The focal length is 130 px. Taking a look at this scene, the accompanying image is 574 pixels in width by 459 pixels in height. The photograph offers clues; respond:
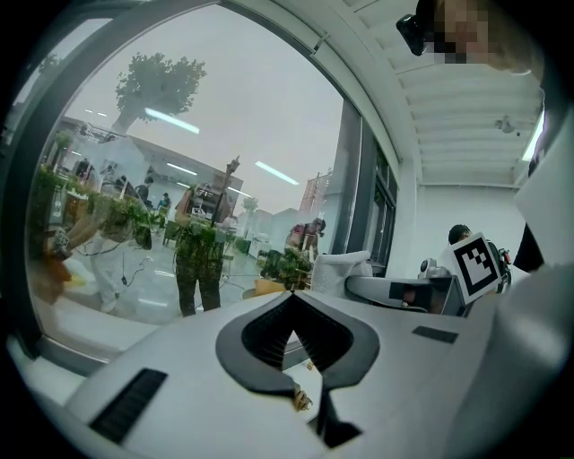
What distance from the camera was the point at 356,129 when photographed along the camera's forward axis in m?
1.101

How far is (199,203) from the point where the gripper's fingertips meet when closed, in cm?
68.1

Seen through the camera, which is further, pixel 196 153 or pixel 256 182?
pixel 256 182

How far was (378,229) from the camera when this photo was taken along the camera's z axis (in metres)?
1.487

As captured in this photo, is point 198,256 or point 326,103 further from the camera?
point 326,103

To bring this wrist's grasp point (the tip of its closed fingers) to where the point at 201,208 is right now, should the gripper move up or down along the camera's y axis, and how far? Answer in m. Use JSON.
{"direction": "up", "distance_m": 0.140}

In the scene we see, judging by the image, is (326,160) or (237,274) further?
(326,160)

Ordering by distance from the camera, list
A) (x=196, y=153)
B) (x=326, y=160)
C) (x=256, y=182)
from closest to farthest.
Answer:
(x=196, y=153) → (x=256, y=182) → (x=326, y=160)

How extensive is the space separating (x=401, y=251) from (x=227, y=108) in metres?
2.139

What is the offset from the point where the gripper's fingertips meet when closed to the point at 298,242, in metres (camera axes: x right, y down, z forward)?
(0.055, 0.063, 0.825)

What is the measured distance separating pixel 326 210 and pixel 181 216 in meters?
0.947

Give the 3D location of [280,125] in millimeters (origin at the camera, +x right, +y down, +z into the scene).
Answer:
(-62, -699, 818)

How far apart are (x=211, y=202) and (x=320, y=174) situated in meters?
0.818

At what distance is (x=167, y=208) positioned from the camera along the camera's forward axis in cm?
50.3

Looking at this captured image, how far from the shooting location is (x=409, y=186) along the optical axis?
4.615 ft

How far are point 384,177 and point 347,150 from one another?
0.473 m

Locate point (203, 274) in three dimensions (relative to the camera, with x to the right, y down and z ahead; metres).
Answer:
(-0.444, 0.253, 0.608)

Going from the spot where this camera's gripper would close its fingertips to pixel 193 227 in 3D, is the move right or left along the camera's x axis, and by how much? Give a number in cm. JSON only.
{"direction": "left", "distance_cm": 47.2}

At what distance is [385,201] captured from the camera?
1.321 meters

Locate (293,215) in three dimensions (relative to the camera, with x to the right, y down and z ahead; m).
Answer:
(0.031, -0.071, 0.921)

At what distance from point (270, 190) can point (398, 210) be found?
5.471 feet

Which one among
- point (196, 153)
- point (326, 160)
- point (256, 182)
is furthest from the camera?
point (326, 160)

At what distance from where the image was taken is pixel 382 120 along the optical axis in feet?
3.409

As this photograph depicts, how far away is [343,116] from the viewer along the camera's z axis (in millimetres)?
1112

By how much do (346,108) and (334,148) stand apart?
0.495 m

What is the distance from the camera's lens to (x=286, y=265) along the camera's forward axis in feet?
2.931

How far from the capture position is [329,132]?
1.063 meters
